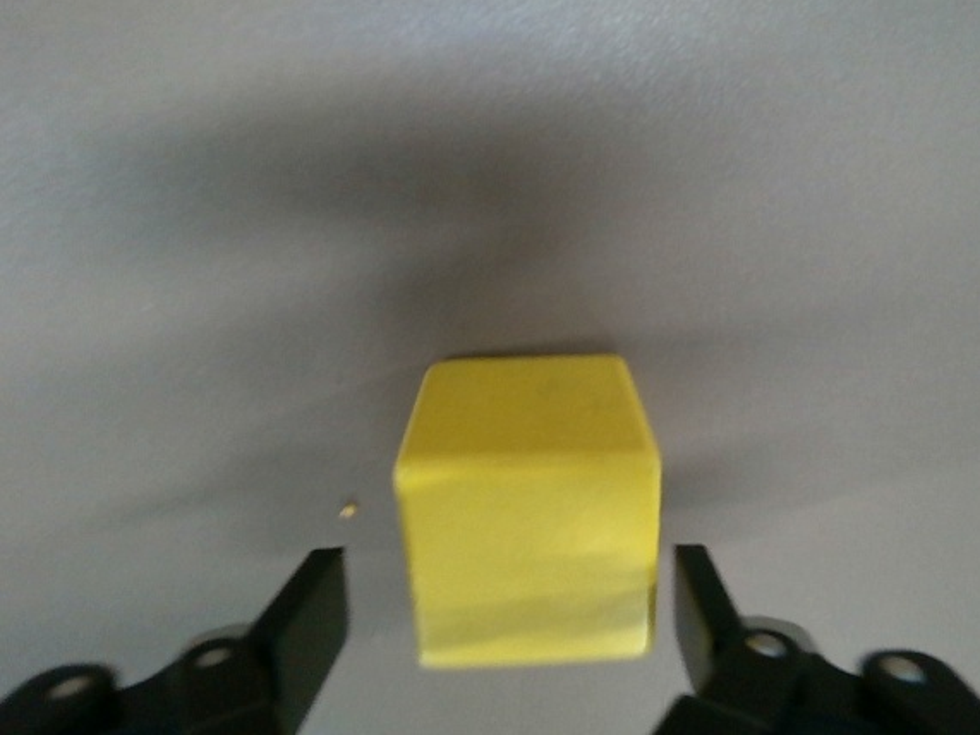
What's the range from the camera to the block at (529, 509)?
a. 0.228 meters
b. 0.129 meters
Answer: b
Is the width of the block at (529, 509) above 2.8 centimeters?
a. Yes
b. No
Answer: a
